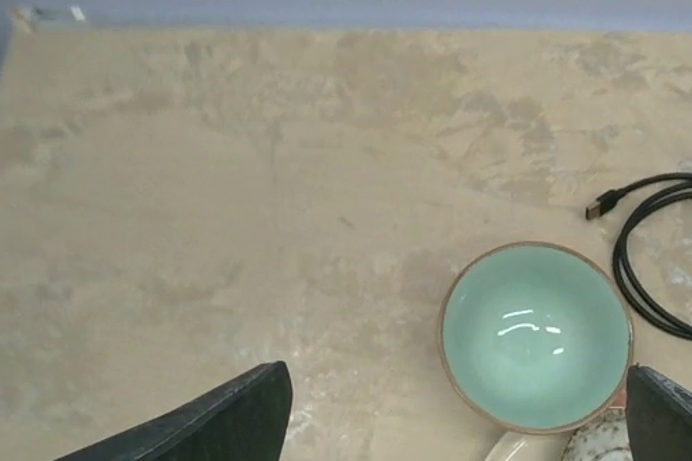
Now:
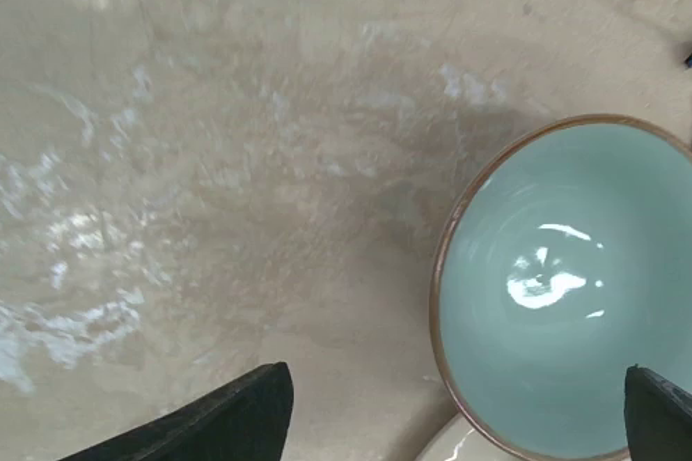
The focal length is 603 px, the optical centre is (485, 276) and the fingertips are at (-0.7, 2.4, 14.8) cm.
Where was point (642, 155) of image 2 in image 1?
[541, 260]
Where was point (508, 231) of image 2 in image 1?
[486, 326]
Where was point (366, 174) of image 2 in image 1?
[416, 321]
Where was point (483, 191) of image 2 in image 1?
[456, 305]
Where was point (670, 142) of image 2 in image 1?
[552, 248]
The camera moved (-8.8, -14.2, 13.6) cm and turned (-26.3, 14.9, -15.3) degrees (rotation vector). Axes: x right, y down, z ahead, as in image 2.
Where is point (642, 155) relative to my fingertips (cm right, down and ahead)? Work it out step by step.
In image 1: (541, 260)
Lens distortion: small
Without the rotation = (541, 260) rotated by (26.3, -14.9, 15.3) degrees = (423, -46)
Parallax in x = 423 - 642 = -219 px
Pixels from centre = 423 - 485 = -62 px
Depth = (focal length × move right - pixels from centre × move ahead) / parallax = (603 × (-8.8) - (-62) × 13.6) / (-219) = (-5306.4 - (-843.2)) / (-219) = -4463.2 / (-219) = 20.4 cm
Right of the camera = (x - centre x) × depth / focal length = (642 - 485) × 20.4 / 603 = 5.3 cm
Down from the camera = (y - centre y) × depth / focal length = (155 - 276) × 20.4 / 603 = -4.1 cm
Offset = (right, down, depth) - fingertips = (5.3, -4.1, 20.4) - (-0.7, 2.4, 14.8) = (6.0, -6.5, 5.6) cm
If I closed now, would that point be between the fingertips? no
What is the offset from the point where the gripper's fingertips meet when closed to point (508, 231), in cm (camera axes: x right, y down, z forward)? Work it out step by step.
In image 1: (486, 326)
Lens distortion: small
Without the rotation = (486, 326) rotated by (26.3, -14.9, 15.3) degrees = (344, 11)
Parallax in y = 11 - 231 = -220 px
Pixels from centre = 11 - 276 = -265 px
Depth = (focal length × move down - pixels from centre × move ahead) / parallax = (603 × (-14.2) - (-265) × 13.6) / (-220) = (-8562.6 - (-3604)) / (-220) = -4958.6 / (-220) = 22.5 cm
Right of the camera = (x - centre x) × depth / focal length = (508 - 485) × 22.5 / 603 = 0.9 cm
Down from the camera = (y - centre y) × depth / focal length = (231 - 276) × 22.5 / 603 = -1.7 cm
Offset = (right, down, depth) - fingertips = (0.9, -1.7, 22.5) - (-0.7, 2.4, 14.8) = (1.6, -4.1, 7.7) cm
If I closed now, would that point be between the fingertips? no
